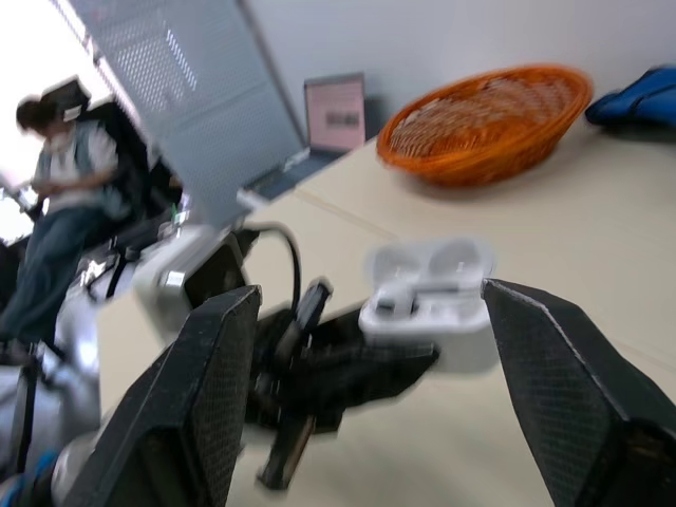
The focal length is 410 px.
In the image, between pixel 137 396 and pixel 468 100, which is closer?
pixel 137 396

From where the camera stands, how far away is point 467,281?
16.7 centimetres

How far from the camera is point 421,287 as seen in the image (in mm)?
175

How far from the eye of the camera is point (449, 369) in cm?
16.8

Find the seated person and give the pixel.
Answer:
(70, 201)

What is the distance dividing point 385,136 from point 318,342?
51.6cm

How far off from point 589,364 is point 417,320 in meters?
0.105

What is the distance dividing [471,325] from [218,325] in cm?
10.7

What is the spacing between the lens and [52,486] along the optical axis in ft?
0.987

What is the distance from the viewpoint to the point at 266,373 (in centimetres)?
18.9

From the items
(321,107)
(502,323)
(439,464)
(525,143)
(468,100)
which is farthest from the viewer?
(321,107)

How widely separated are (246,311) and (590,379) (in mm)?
67

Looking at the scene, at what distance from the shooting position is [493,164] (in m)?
0.522

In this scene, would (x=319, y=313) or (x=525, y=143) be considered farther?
(x=525, y=143)

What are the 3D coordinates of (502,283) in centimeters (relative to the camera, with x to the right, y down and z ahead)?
(3.9, 0.7, 9.7)

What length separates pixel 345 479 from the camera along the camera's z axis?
271 mm

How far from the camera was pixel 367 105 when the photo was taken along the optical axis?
1.137 m

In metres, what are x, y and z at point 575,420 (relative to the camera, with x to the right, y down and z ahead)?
(0.038, 0.027, 0.065)
